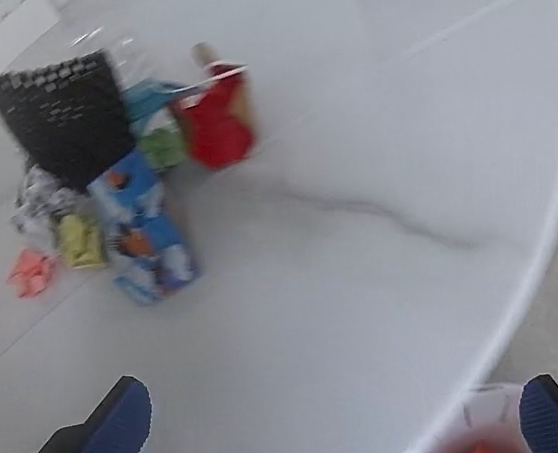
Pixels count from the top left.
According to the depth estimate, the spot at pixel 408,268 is 24 centimetres from the camera.
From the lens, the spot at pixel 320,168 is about 30 centimetres away.
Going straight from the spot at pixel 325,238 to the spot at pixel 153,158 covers 16 centimetres.
